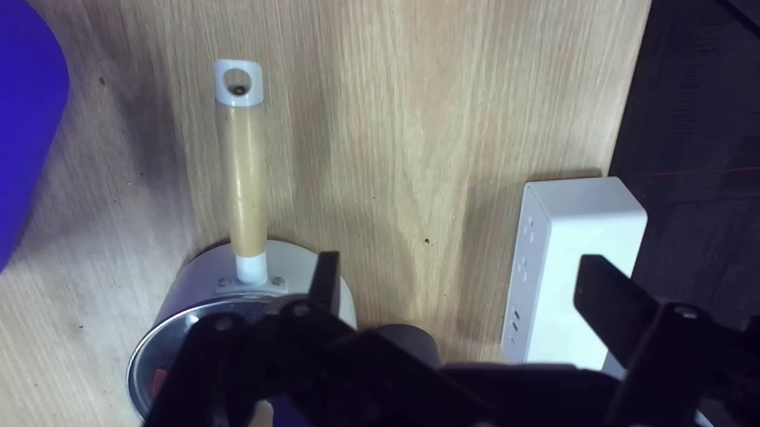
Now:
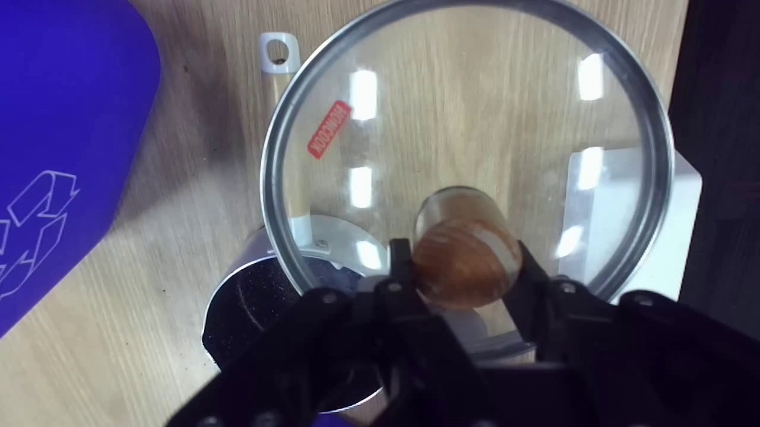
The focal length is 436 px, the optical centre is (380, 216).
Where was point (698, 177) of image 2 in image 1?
[643, 213]
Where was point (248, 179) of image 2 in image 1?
[183, 205]
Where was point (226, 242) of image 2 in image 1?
[157, 274]
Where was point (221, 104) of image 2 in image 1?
[148, 123]
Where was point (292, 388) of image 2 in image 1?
on the gripper
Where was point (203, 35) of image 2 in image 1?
[124, 43]
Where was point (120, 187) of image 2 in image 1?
[20, 218]
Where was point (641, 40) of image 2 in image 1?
[597, 73]
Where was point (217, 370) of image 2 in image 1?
[146, 408]
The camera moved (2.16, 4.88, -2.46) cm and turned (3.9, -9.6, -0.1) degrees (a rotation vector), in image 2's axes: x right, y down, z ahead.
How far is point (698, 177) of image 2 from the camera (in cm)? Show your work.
Match in image 1: (643, 213)
Lens distortion: small
Corrected for the turn = (643, 213) rotated by (-3.9, 9.6, 0.1) degrees = (756, 245)
Parallax in y = 245 − 177 = 68 px
Pixels from centre = 245 − 216 = 29 px
Depth = (focal length × move down − pixels from centre × move ahead) / parallax = (436 × 4.88 − 29 × (-2.46)) / 68 = (2127.68 − (-71.34)) / 68 = 2199.02 / 68 = 32.3 cm
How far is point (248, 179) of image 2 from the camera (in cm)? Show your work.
Match in image 1: (183, 205)
Lens distortion: small
Corrected for the turn = (183, 205) rotated by (-3.9, 9.6, 0.1) degrees = (265, 234)
Parallax in y = 234 − 179 = 55 px
Pixels from centre = 234 − 216 = 18 px
Depth = (focal length × move down − pixels from centre × move ahead) / parallax = (436 × 4.88 − 18 × (-2.46)) / 55 = (2127.68 − (-44.28)) / 55 = 2171.96 / 55 = 39.5 cm
